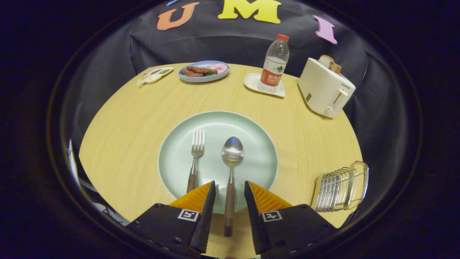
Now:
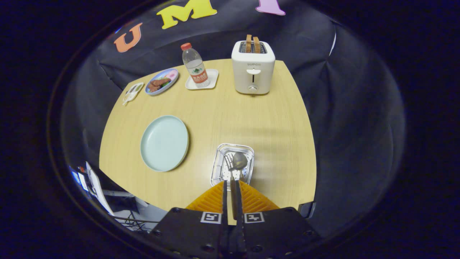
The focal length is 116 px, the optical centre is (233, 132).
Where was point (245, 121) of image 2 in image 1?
[325, 143]
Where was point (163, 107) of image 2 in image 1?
[209, 100]
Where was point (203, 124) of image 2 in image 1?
[286, 139]
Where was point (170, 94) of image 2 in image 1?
[220, 88]
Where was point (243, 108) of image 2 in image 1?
[320, 128]
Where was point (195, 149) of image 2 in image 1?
[280, 176]
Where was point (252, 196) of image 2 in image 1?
on the gripper
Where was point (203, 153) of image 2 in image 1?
[292, 182]
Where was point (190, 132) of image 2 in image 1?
[269, 149]
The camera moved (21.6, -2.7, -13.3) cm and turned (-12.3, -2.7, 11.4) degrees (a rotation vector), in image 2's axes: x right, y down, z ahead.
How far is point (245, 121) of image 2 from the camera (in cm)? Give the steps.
In image 1: (325, 143)
Lens distortion: too large to triangulate
Depth by eye ≈ 35.1 cm
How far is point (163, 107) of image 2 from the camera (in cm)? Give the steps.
In image 1: (209, 100)
Lens distortion: too large to triangulate
Depth by eye ≈ 40.8 cm
